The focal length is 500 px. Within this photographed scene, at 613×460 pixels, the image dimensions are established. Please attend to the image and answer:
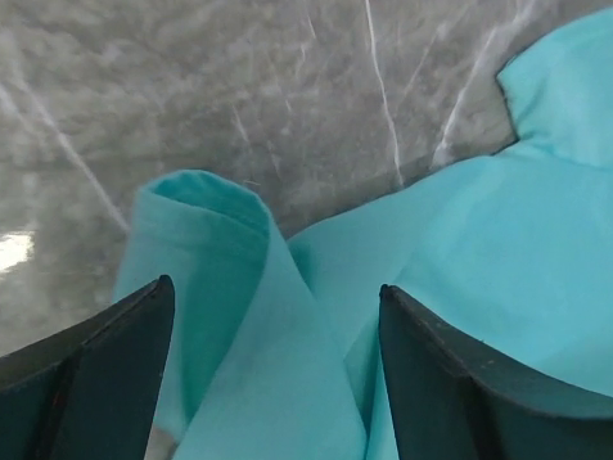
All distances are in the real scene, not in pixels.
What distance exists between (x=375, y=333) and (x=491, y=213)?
98 millimetres

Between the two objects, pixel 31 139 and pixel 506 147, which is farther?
pixel 506 147

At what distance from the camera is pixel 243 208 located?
18.5 cm

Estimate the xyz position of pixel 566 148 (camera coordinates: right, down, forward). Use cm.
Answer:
(15.0, -4.7, 29.4)

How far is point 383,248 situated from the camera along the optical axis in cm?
24.1

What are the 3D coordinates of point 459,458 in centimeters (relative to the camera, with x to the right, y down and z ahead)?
(2.4, 3.5, 7.7)

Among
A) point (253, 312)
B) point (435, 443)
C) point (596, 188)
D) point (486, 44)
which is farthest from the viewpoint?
point (596, 188)

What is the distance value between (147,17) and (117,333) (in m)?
0.151

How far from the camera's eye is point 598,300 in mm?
307

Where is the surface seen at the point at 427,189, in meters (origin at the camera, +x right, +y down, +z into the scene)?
(0.060, -0.020, 0.250)

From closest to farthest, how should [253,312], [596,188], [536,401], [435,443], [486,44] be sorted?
[536,401], [435,443], [253,312], [486,44], [596,188]

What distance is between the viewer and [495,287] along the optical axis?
276 mm

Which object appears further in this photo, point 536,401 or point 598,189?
point 598,189

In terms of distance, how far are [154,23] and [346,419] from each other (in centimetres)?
18.7

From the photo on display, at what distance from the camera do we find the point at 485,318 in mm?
274

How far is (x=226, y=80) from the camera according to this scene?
0.218 metres

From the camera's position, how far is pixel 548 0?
0.287 meters

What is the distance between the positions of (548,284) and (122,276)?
0.765ft

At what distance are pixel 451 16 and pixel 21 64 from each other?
204mm

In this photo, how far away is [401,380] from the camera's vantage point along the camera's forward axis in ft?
0.393

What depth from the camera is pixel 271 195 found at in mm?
227

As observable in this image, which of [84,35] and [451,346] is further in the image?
[84,35]

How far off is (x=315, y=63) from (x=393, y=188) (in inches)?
2.80
